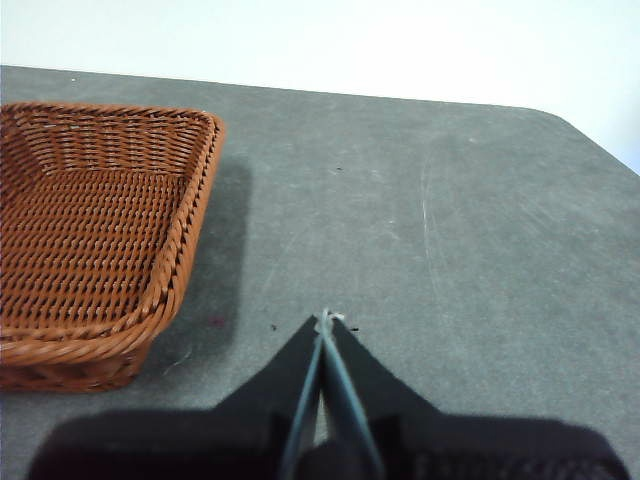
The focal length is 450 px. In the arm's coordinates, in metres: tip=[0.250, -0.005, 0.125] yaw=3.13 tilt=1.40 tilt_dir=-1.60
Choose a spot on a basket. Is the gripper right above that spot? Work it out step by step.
Basket: at (91, 230)
Going straight down, the gripper lands: below the picture
Offset right in the picture ≈ -0.166 m
Offset up in the picture ≈ 0.193 m
Picture right, in the arm's axes = (cos(yaw), sin(yaw)) = (cos(3.13), sin(3.13)) = (-1.000, 0.012)
Picture up, in the arm's axes = (-sin(yaw), cos(yaw)) = (-0.012, -1.000)
Move = offset right * picture right + offset up * picture up = -0.166 * (-1.000, 0.012) + 0.193 * (-0.012, -1.000) = (0.164, -0.195) m
Target = tip + move = (0.250, -0.005) + (0.164, -0.195) = (0.414, -0.200) m
Length of the move = sqrt(0.164^2 + (-0.195)^2) = 0.255 m
Lined up (within 0.02 m)? 0.255 >= 0.02, so no
